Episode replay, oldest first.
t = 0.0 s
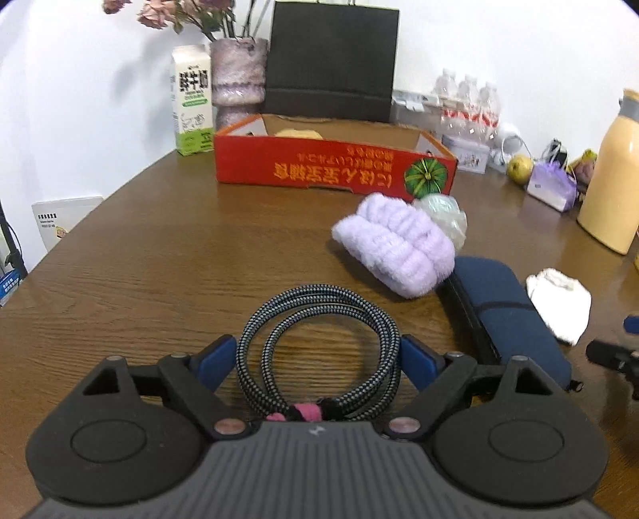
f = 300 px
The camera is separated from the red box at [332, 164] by 14.3 inches.
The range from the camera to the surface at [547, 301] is 8.3 inches.
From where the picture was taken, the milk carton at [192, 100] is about 18.7 inches away.
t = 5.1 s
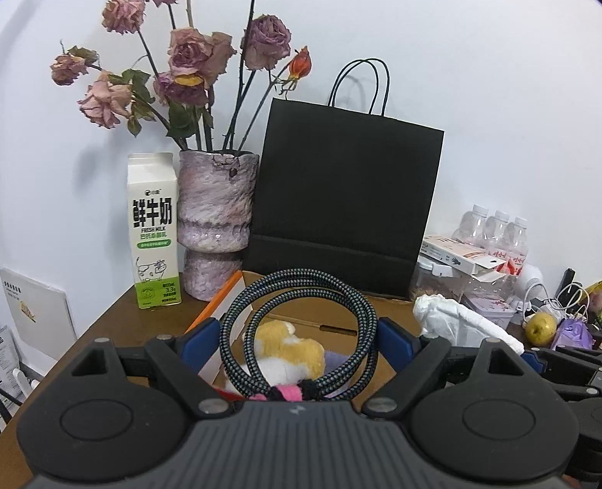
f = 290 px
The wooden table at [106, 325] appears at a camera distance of 13.2 inches.
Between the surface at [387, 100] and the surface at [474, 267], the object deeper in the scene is the surface at [387, 100].
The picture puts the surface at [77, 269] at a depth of 22.5 inches.
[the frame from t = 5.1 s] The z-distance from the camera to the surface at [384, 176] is 15.0 inches.
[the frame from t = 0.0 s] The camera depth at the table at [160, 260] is 9.7 inches.
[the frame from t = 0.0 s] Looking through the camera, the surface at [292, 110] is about 21.3 inches away.
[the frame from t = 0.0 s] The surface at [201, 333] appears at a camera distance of 7.2 inches.
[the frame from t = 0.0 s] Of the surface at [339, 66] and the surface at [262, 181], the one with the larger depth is the surface at [339, 66].
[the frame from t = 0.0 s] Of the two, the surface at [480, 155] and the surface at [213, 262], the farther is the surface at [480, 155].
